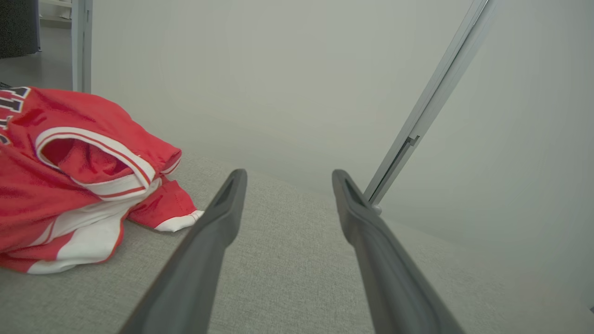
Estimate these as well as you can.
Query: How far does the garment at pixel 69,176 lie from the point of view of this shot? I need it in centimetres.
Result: 19 cm.
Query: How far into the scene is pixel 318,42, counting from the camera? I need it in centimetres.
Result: 60 cm.
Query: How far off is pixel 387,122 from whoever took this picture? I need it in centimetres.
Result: 66 cm.
